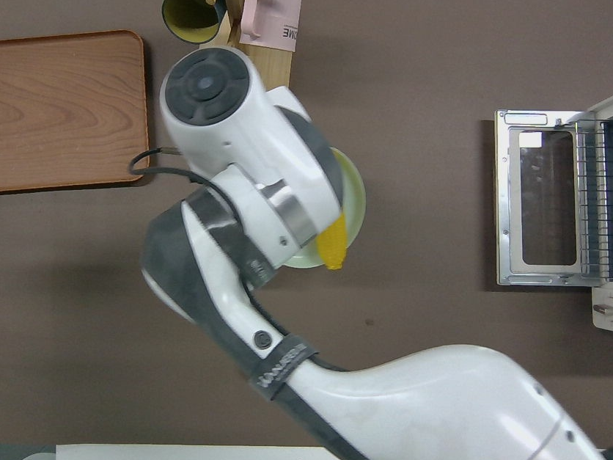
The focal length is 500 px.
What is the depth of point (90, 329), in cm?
83.4
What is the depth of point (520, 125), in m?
0.832
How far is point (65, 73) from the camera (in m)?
0.869
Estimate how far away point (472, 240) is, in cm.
84.8
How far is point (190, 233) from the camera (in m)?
0.390
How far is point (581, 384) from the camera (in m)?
0.831
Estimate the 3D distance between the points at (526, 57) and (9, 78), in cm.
90.1
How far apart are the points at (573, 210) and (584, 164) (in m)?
0.076
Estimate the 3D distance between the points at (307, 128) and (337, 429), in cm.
59.6
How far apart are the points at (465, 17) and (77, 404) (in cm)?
92.8
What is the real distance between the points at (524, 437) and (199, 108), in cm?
31.3
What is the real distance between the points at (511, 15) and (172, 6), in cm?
58.8
